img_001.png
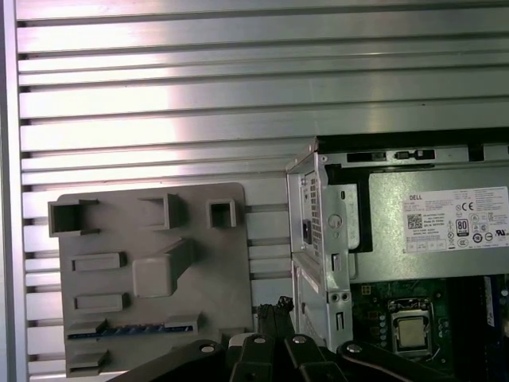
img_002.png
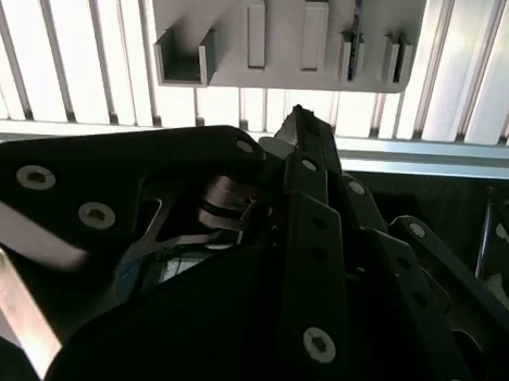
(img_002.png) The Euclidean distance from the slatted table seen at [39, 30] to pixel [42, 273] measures 344 millimeters.
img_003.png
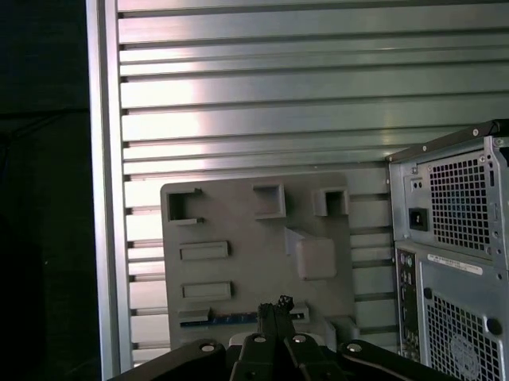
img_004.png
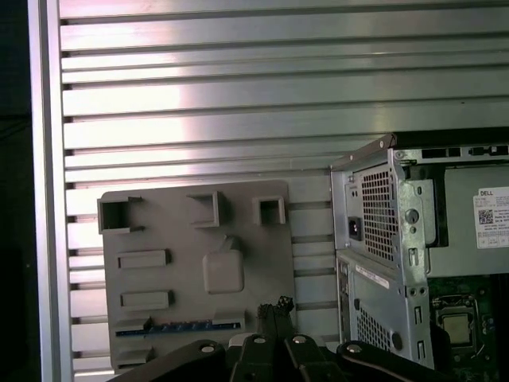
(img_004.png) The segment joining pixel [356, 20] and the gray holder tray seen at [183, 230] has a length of 332 millimeters.
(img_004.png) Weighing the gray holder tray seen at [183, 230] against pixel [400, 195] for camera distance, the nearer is pixel [400, 195].
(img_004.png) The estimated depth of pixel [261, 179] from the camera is 378 millimeters.
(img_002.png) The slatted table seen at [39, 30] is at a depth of 356 millimeters.
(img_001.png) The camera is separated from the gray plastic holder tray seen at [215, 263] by 368 millimeters.
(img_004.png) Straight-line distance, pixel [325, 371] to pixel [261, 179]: 298 millimeters.
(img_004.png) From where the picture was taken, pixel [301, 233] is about 376 millimeters away.
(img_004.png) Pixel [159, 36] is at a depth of 381 millimeters.
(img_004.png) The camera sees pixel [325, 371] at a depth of 88 millimeters.
